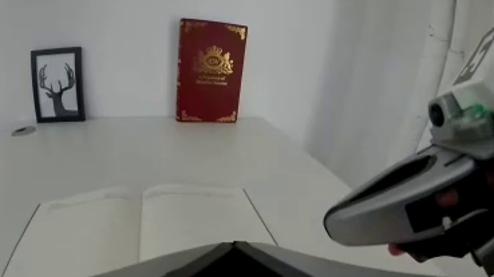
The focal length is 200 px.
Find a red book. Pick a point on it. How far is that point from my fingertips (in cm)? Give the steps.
Where the fingertips would meet: pixel (242, 230), depth ≈ 11.0 cm
Red book: pixel (212, 51), depth ≈ 50.0 cm
Ahead = object depth - fingertip depth = 50.0 - 11.0 = 39.0 cm
Right of the fingertips ≈ -5.1 cm
Down from the fingertips ≈ -28.0 cm
Total distance = √(ahead² + right² + down²) = √(39.0² + (-5.1)² + (-28.0)²) = 48.3 cm
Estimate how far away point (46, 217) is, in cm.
19.3
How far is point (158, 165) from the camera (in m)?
0.346
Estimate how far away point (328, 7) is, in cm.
56.3
